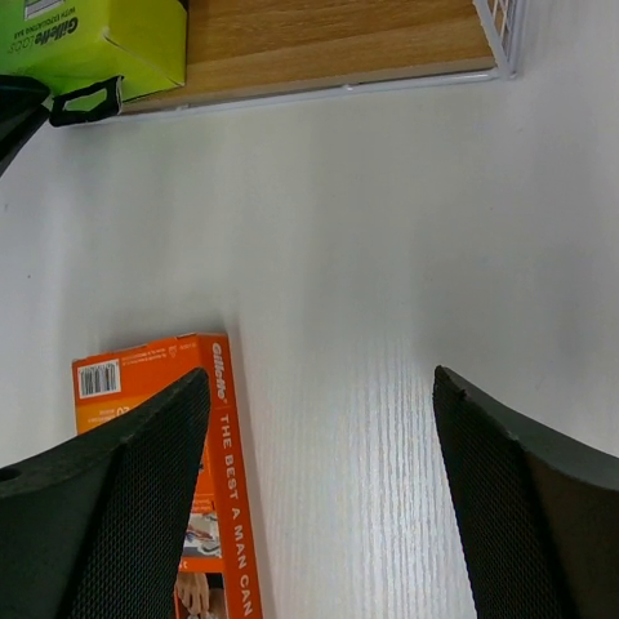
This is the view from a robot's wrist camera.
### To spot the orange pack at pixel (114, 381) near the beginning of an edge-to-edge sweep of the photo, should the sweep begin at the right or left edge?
left

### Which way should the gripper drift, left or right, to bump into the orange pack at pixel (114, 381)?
left

